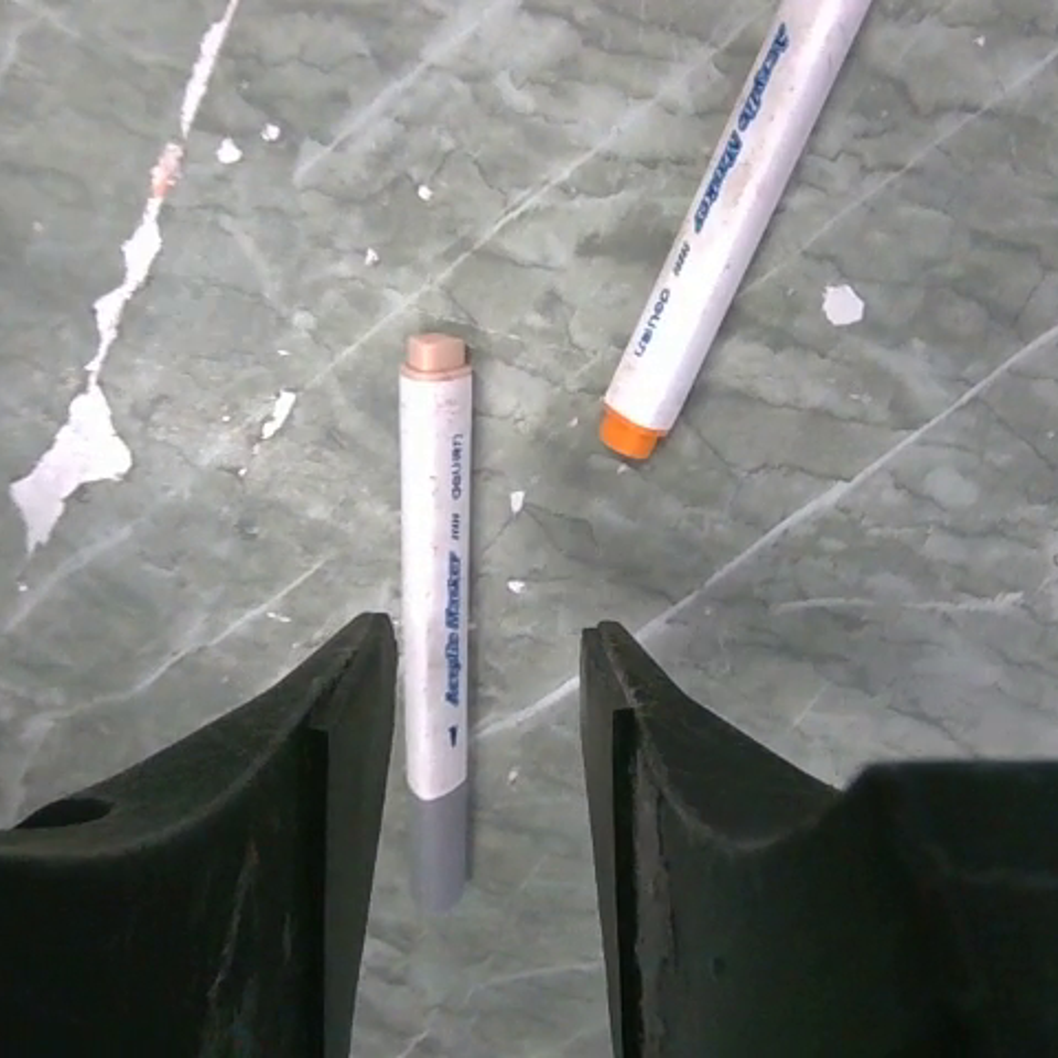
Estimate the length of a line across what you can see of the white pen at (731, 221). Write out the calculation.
Real span ~ 1.2 cm
Edges: (693, 204), (761, 235)
Span in pixels = sqrt((761 - 693)**2 + (235 - 204)**2) = 75 px
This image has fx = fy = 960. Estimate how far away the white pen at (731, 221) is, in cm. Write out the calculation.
Depth = focal length * real span / span in pixels = 960 * 1.2 / 75 = 15.4 cm
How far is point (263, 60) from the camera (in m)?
0.164
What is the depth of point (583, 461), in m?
0.181
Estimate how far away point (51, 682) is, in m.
0.209
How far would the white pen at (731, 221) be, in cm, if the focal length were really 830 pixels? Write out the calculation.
Depth = focal length * real span / span in pixels = 830 * 1.2 / 75 = 13.3 cm
